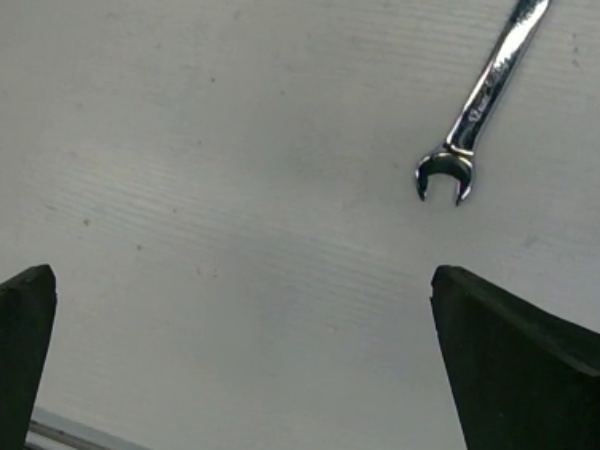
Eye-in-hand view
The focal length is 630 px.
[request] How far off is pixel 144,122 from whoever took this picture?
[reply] The depth is 29.7 centimetres.
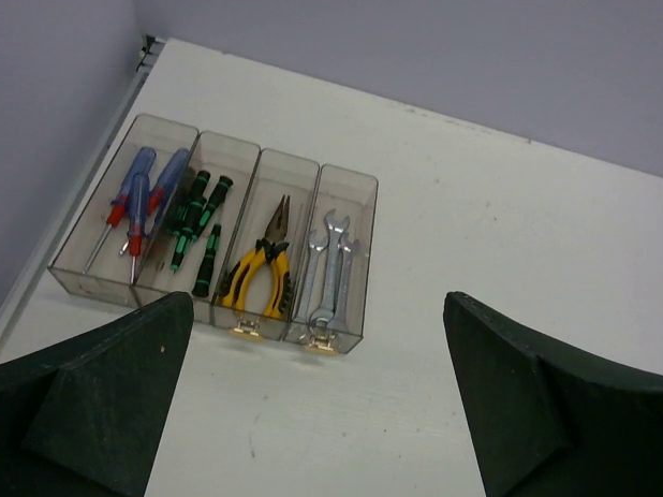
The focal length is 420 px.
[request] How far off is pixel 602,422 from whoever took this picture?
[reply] The depth is 6.2 centimetres.
